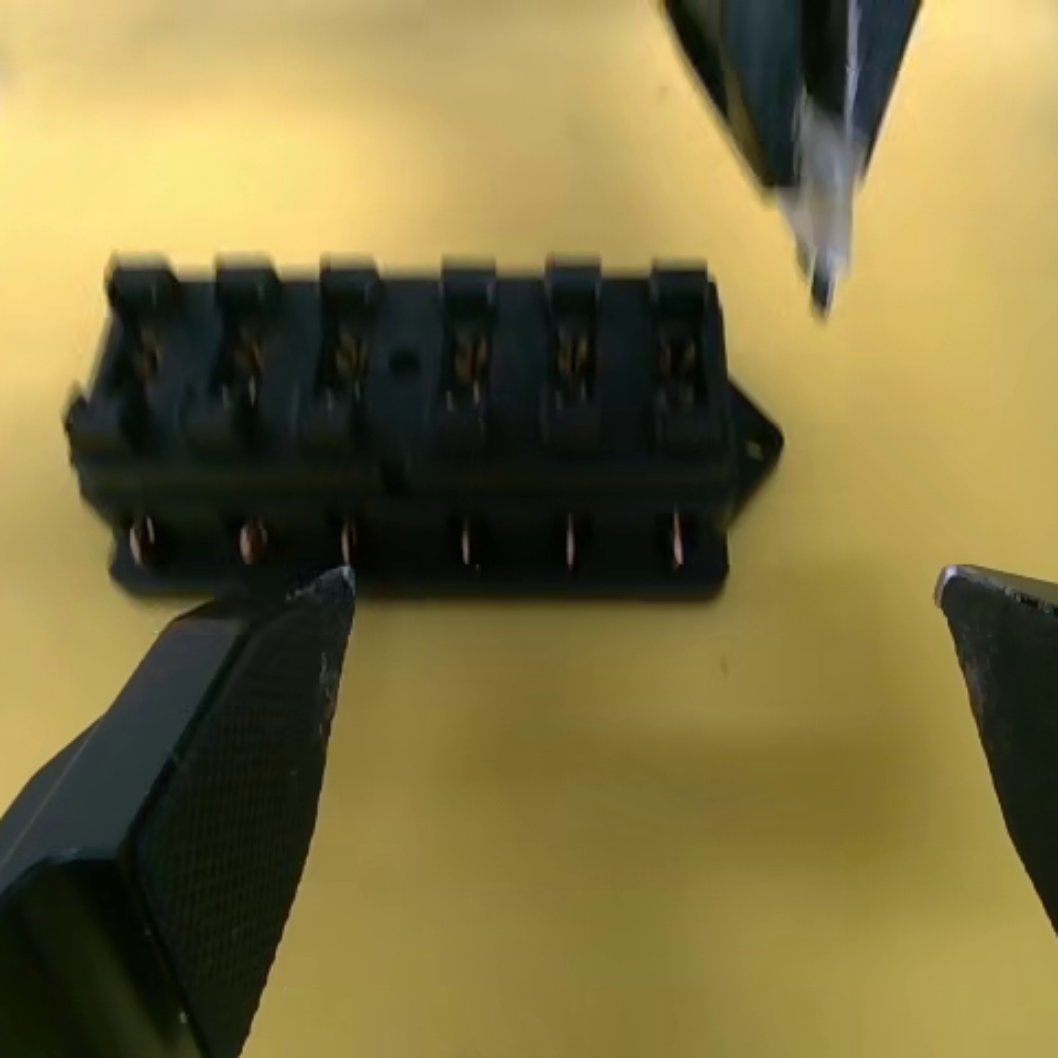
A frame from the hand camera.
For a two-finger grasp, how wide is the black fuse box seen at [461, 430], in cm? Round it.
To grasp the black fuse box seen at [461, 430], the gripper must open about 5 cm.
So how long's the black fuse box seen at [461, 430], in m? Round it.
The physical length of the black fuse box seen at [461, 430] comes to roughly 0.10 m.
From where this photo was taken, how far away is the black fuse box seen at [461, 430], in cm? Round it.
The black fuse box seen at [461, 430] lies at roughly 11 cm from the camera.
